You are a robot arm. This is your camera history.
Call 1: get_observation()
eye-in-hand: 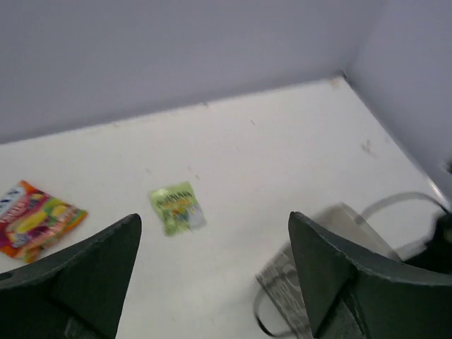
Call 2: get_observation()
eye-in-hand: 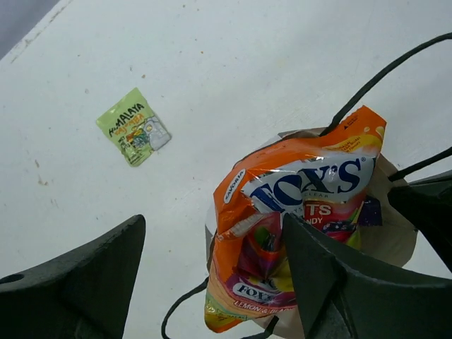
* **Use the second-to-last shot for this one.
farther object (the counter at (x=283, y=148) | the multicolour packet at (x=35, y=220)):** counter
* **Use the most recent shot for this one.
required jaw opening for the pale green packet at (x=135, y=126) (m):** 0.08
